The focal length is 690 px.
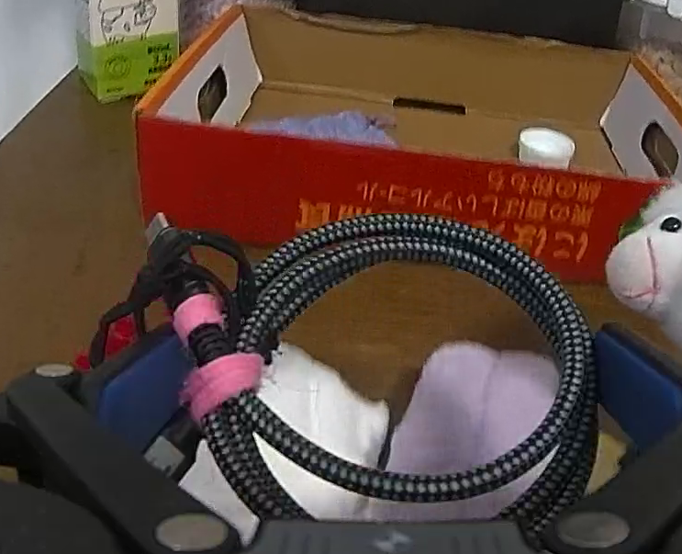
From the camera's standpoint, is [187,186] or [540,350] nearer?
[540,350]

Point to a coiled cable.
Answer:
(398, 361)

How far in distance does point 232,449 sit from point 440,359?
140 millimetres

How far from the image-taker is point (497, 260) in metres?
0.160

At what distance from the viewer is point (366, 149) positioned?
32.4 cm

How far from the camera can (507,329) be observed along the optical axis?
333mm

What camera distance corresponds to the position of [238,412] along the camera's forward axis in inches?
5.28

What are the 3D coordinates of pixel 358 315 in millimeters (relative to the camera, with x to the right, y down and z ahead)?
(8, 19, 334)

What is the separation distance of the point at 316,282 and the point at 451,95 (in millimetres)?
412

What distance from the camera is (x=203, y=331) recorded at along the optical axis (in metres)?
0.142

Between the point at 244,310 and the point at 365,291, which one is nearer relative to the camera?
the point at 244,310

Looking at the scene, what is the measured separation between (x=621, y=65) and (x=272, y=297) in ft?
1.485

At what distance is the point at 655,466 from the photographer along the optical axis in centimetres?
7.2

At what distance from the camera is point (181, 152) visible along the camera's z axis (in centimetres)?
33.7

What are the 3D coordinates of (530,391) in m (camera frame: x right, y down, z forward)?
(0.068, 0.043, 0.241)

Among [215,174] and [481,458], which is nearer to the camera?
[481,458]

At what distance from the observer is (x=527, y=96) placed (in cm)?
52.7

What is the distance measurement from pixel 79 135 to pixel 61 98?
7.2 cm
